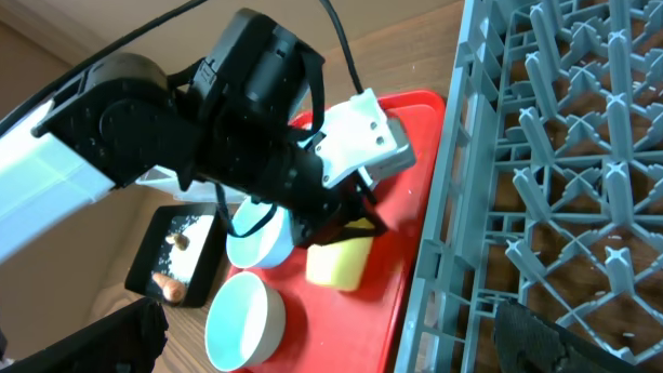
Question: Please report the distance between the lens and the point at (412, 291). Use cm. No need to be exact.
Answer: roughly 25 centimeters

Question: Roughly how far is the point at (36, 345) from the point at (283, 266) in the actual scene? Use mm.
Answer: roughly 751 millimeters

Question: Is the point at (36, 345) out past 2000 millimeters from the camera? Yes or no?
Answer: no

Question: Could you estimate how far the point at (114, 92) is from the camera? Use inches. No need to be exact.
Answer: roughly 8 inches

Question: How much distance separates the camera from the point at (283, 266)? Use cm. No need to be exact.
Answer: roughly 49 centimeters

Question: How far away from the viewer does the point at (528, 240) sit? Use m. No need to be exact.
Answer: roughly 0.29 meters

